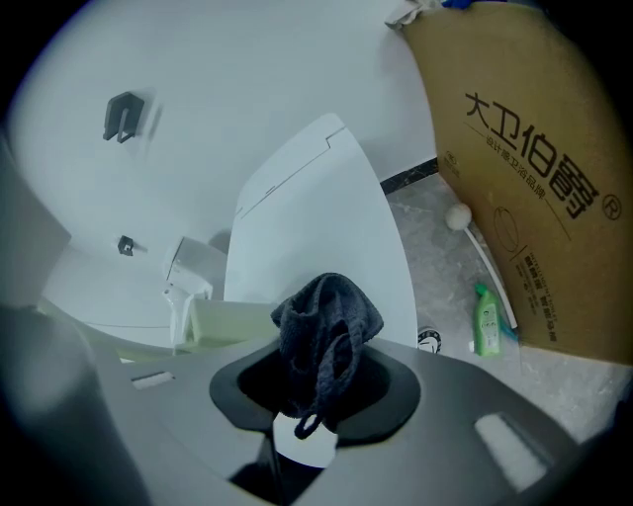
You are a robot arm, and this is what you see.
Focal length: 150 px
[INFO] depth offset the spot at (372,263) relative to the cloth located at (326,321): 5.6 cm.
[INFO] far object the spot at (372,152) vs the spot at (391,326): The spot at (372,152).
[INFO] the spot at (339,173) z distance from camera: 20.8 cm.
[INFO] far object the spot at (247,151) vs the spot at (216,284): The spot at (216,284).
[INFO] the spot at (233,240) z distance from camera: 38.2 cm.
[INFO] the spot at (391,326) ↔ the cloth located at (326,321) distance: 6.8 cm.
